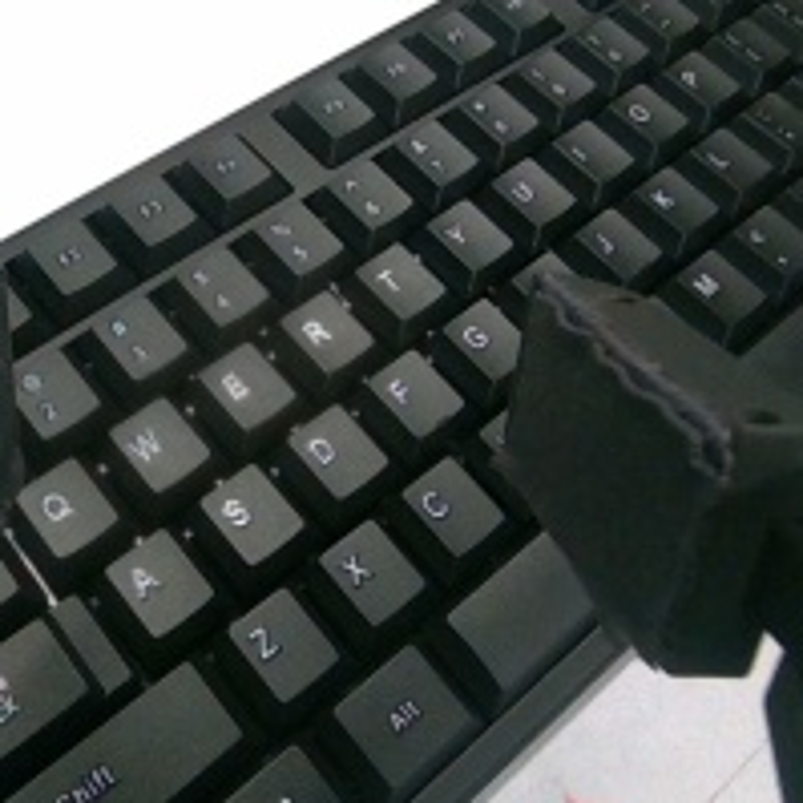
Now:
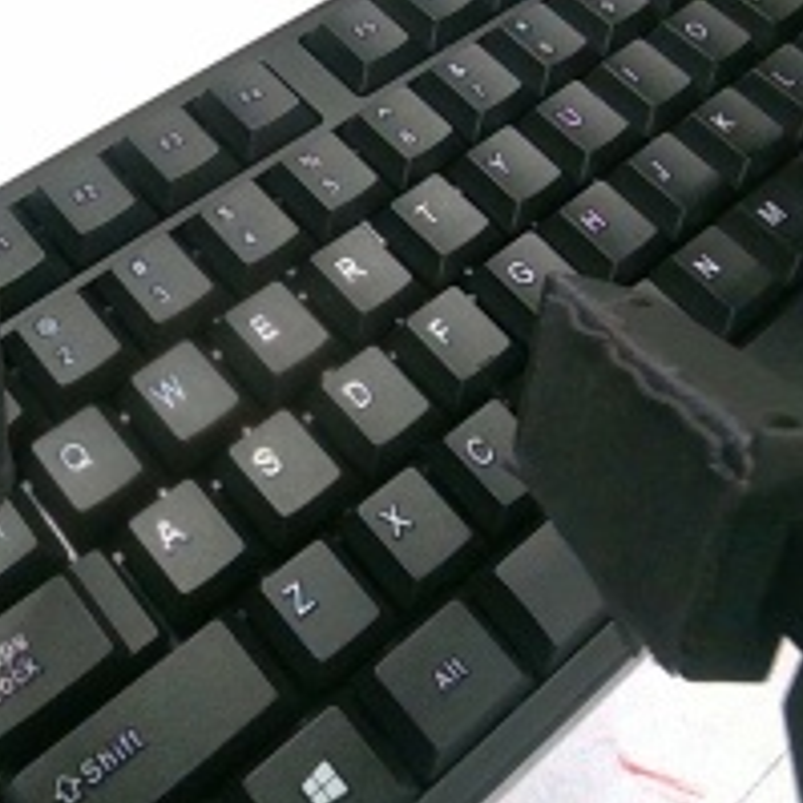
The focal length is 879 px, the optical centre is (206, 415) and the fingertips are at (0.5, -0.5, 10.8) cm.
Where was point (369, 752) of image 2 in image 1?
[327, 789]
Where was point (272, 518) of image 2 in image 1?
[240, 566]
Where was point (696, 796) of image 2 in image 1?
out of view
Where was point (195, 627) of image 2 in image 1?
[166, 669]
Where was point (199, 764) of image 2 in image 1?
[168, 800]
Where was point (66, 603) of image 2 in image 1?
[45, 645]
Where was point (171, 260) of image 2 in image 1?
[149, 321]
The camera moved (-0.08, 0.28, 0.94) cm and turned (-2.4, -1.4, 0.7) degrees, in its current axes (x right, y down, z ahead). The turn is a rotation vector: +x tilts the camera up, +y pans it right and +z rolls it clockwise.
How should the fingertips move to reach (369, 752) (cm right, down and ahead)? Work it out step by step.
In image 1: (327, 789)
Lens distortion: small
Corrected for the turn = (327, 789) rotated by (2.4, 1.4, -0.7) degrees = (351, 746)
Disparity in x = 351 - 369 = -18 px
Pixels from centre = 351 - 206 = 145 px
Depth = (focal length * move right - pixels from centre * move ahead) / disparity = (879 * (-0.08) - 145 * 0.94) / (-18) = (-70.32 - 136.3) / (-18) = -206.62 / (-18) = 11.5 cm
Right of the camera = (x - centre x) * depth / focal length = (369 - 206) * 11.5 / 879 = 2.1 cm
Down from the camera = (y - centre y) * depth / focal length = (752 - 415) * 11.5 / 879 = 4.4 cm
From the fingertips = (right, down, depth) - fingertips = (2.1, 4.4, 11.5) - (0.5, -0.5, 10.8) = (1.6, 4.9, 0.7) cm
Would closing now pinch that exact spot? no
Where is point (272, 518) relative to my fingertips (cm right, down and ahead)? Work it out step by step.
In image 1: (240, 566)
Lens distortion: small
Corrected for the turn = (240, 566) rotated by (2.4, 1.4, -0.7) degrees = (263, 528)
Disparity in y = 528 - 518 = 10 px
Pixels from centre = 528 - 415 = 113 px
Depth = (focal length * move down - pixels from centre * move ahead) / disparity = (879 * 0.28 - 113 * 0.94) / 10 = (246.12 - 106.22) / 10 = 139.9 / 10 = 14.0 cm
Right of the camera = (x - centre x) * depth / focal length = (272 - 206) * 14.0 / 879 = 1.1 cm
Down from the camera = (y - centre y) * depth / focal length = (518 - 415) * 14.0 / 879 = 1.6 cm
From the fingertips = (right, down, depth) - fingertips = (1.1, 1.6, 14.0) - (0.5, -0.5, 10.8) = (0.6, 2.1, 3.2) cm
Would closing now pinch that exact spot? no
